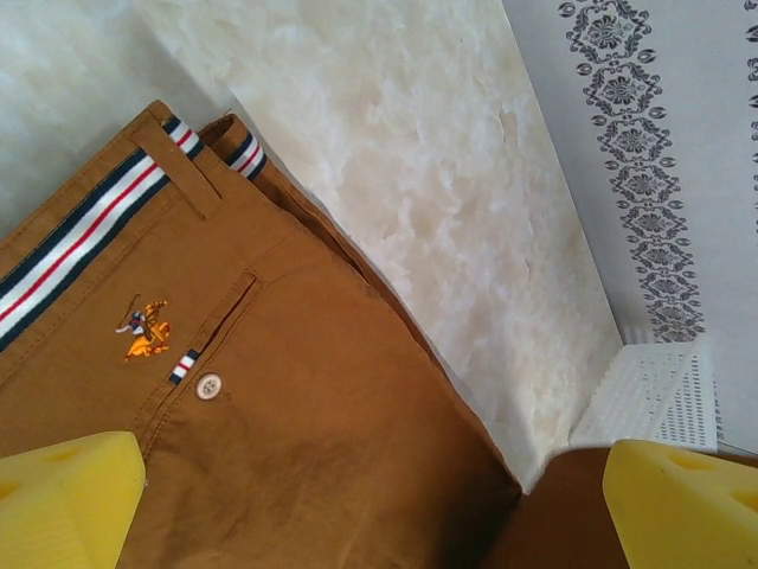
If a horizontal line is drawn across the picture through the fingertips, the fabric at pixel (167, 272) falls above it.
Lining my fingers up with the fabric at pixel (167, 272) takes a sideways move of 10.2 cm left.
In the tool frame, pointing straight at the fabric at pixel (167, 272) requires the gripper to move down.
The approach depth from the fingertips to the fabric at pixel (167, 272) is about 13.9 cm.
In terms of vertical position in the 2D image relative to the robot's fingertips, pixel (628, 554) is further down.
